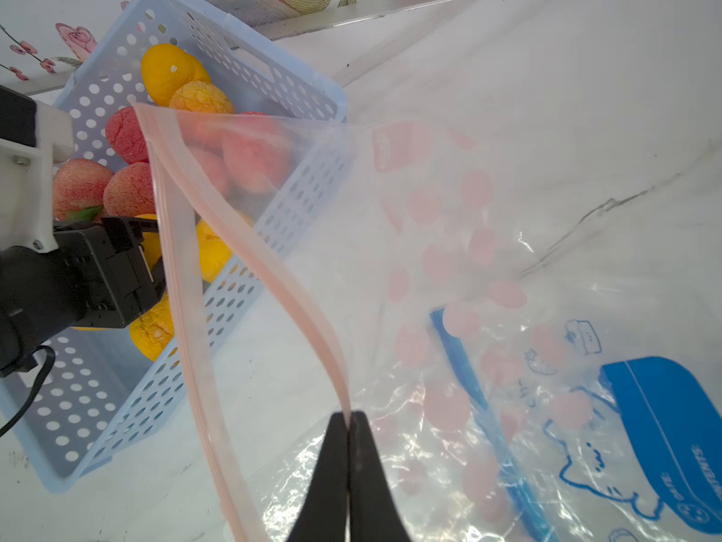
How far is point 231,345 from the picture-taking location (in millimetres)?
286

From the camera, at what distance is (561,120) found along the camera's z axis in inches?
10.55

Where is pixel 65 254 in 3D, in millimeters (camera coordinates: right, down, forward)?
(-179, -9, 173)

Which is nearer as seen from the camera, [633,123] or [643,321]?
[643,321]

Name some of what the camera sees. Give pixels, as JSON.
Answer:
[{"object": "clear zip-top bag", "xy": [486, 211]}]

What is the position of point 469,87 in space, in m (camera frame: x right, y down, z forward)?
(0.102, -0.162, 0.286)

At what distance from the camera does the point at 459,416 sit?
0.242 m

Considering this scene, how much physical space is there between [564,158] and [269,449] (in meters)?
0.345

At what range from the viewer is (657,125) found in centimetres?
25.5

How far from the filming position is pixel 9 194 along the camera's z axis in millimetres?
161

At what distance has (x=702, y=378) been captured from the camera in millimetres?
227

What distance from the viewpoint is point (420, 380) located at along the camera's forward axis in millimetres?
249

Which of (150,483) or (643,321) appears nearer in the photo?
(643,321)

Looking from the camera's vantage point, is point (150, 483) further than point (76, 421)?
Yes

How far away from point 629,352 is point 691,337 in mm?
41

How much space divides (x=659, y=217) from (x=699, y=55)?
137 mm

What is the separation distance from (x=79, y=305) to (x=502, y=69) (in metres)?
0.376

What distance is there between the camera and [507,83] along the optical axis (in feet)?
0.920
